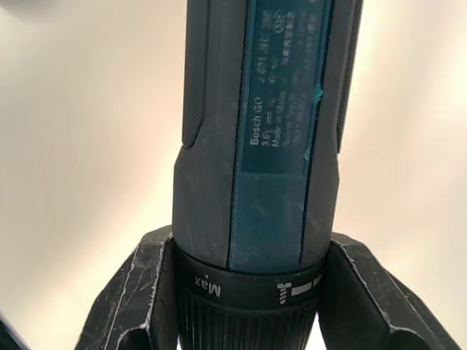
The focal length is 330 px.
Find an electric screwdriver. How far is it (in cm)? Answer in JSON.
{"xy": [270, 62], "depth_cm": 5.9}
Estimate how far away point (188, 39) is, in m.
0.067
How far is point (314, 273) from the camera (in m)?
0.075
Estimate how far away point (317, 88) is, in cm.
6.1
